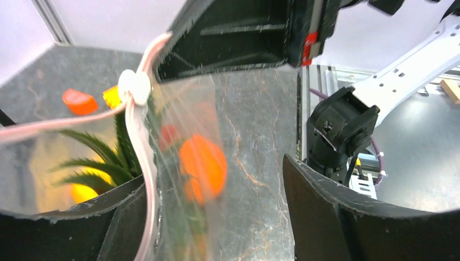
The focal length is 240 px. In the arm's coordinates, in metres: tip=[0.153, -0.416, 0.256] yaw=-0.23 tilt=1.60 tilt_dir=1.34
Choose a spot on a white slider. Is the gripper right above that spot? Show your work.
White slider: at (135, 87)
Going straight down, the gripper lands at: (230, 256)
Gap right in the picture ≈ -0.044 m
Gap up in the picture ≈ 0.004 m
Picture right, in the arm's axes = (cos(yaw), sin(yaw)) = (cos(-0.23), sin(-0.23)) = (0.974, -0.228)
Picture up, in the arm's axes = (-sin(yaw), cos(yaw)) = (0.228, 0.974)
Move = gap right · picture right + gap up · picture up = -0.044 · (0.974, -0.228) + 0.004 · (0.228, 0.974) = (-0.042, 0.014) m
Target = tip + move = (0.153, -0.416) + (-0.042, 0.014) = (0.111, -0.402) m
Length of the move = √((-0.042)² + 0.014²) = 0.044 m
Lined up (within 0.02 m)? 0.044 ≥ 0.02, so no
